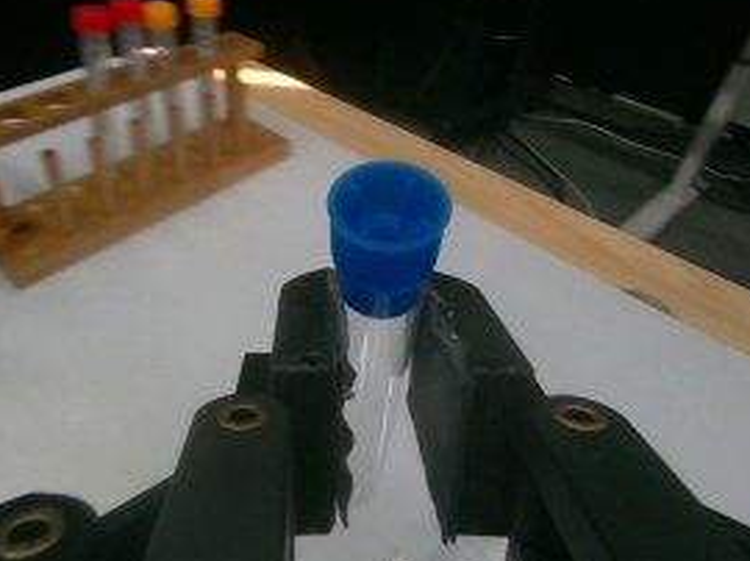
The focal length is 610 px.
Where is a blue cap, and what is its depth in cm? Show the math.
Location: (387, 198)
Edges: (331, 238), (440, 238)
Size in the image = 440 - 331 = 109 px
Physical size ≈ 1.3 cm
Depth = focal length · physical size / size in the image = 610 · 1.3 / 109 = 7.3 cm
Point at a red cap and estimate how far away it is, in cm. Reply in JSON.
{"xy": [90, 15], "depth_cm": 36.3}
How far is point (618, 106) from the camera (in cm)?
200.4
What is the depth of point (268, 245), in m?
0.416
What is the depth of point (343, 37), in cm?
155.2
